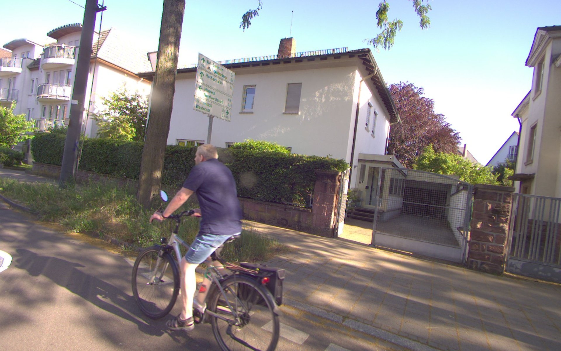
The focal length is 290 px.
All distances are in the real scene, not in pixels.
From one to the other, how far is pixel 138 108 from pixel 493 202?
22392 mm

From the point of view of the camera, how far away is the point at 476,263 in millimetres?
6266

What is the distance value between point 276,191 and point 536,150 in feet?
43.5

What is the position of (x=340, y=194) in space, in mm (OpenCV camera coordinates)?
(1642, 281, 7997)

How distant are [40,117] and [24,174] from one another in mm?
11913

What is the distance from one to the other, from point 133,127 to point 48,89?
10521mm

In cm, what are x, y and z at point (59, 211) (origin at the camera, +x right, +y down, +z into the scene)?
(-507, 61, 659)

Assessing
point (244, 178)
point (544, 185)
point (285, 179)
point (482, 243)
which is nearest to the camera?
point (244, 178)

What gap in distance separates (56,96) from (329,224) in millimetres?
26908

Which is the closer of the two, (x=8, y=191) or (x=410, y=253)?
(x=410, y=253)

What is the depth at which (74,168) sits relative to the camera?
28.6ft

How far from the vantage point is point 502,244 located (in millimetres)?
6084

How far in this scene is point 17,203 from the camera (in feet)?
26.1

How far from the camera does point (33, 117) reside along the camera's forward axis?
25659 mm

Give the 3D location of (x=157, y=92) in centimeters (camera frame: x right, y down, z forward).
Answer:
(-277, -196, 643)

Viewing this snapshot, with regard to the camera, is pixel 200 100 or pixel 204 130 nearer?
pixel 200 100

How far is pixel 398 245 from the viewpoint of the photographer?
7234 millimetres

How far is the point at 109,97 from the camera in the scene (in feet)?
64.3

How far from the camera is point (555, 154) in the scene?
1283 cm

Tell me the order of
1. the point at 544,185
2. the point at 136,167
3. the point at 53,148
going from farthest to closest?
the point at 53,148, the point at 544,185, the point at 136,167

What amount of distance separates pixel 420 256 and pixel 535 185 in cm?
1036

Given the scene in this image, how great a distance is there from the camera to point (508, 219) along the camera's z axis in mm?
6048

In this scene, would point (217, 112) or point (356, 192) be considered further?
point (356, 192)
